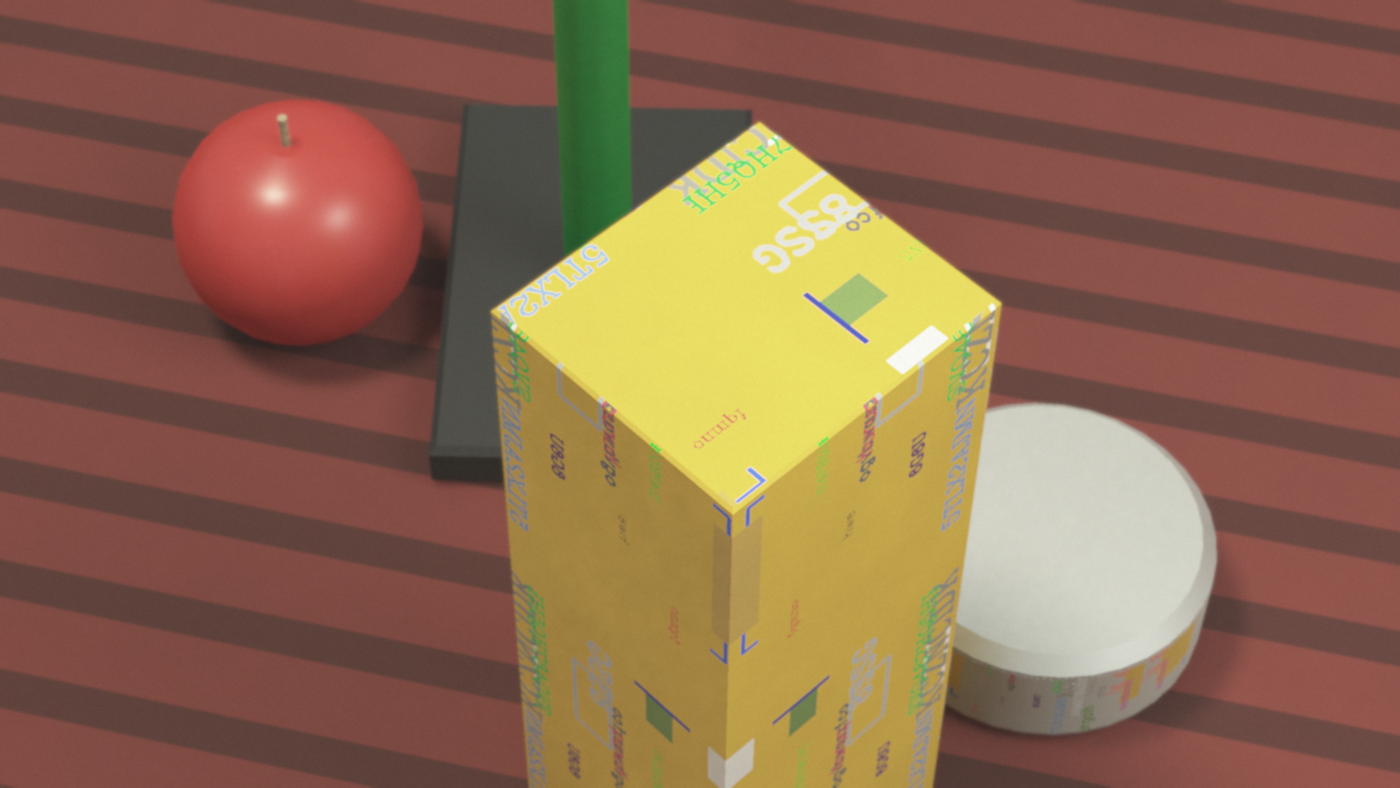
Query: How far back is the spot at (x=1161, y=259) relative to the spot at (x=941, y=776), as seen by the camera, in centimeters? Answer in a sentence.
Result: Measured from the camera, the spot at (x=1161, y=259) sits behind the spot at (x=941, y=776) by 10.6 cm.
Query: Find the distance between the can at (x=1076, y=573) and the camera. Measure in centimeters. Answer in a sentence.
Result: From the lens, the can at (x=1076, y=573) is about 70.0 cm away.
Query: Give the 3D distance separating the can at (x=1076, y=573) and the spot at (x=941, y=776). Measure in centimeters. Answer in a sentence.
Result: The estimated distance from the spot at (x=941, y=776) to the can at (x=1076, y=573) is 6.1 cm.
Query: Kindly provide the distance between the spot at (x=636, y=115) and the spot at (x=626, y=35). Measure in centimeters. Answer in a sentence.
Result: The distance of the spot at (x=636, y=115) from the spot at (x=626, y=35) is about 11.3 cm.
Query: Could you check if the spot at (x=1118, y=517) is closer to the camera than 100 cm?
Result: yep
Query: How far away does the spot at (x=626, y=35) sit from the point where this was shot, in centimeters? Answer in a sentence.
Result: The camera sees the spot at (x=626, y=35) at a depth of 71.2 cm.
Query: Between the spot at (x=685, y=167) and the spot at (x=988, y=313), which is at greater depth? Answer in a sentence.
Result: Between the spot at (x=988, y=313) and the spot at (x=685, y=167), the one that lies farther from the camera is the spot at (x=685, y=167).
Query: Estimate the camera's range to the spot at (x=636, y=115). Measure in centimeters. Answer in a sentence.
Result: The distance from the camera to the spot at (x=636, y=115) is 82.4 cm.
